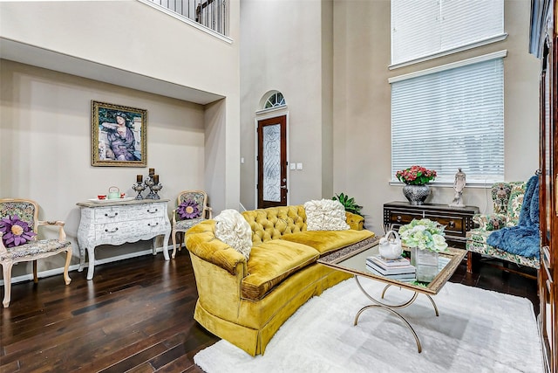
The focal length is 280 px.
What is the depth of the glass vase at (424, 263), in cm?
196.4
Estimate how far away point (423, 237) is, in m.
1.982
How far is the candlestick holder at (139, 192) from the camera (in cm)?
399.2
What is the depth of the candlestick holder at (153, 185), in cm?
408.6
